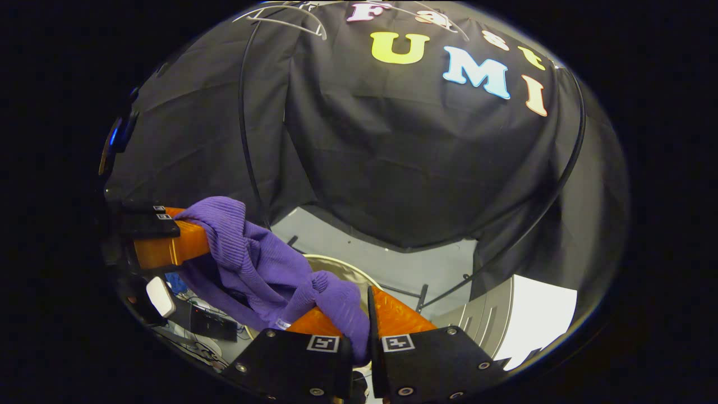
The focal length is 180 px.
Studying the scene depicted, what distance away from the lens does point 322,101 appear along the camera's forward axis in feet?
2.588

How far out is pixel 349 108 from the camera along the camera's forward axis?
775 mm

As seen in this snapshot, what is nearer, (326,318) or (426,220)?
(326,318)

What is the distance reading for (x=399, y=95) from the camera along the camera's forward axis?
670 millimetres

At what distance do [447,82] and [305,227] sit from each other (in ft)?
4.494

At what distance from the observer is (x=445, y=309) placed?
0.945m

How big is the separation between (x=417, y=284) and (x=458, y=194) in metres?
0.708

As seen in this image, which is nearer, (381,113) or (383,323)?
(383,323)

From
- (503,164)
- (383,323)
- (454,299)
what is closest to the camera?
(383,323)

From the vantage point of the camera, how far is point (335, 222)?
1310mm

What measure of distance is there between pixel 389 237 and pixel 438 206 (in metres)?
0.436

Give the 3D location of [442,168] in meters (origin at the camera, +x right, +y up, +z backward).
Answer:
(0.407, 0.213, -0.806)

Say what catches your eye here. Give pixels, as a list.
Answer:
- hamper [336,266]
- purple ribbed garment [263,269]

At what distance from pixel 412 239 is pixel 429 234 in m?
0.124

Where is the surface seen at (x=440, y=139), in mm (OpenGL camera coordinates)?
(375, 350, -731)

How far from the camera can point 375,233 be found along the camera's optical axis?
1.238 meters

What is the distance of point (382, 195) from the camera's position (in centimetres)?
100.7

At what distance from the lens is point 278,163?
103.9 centimetres
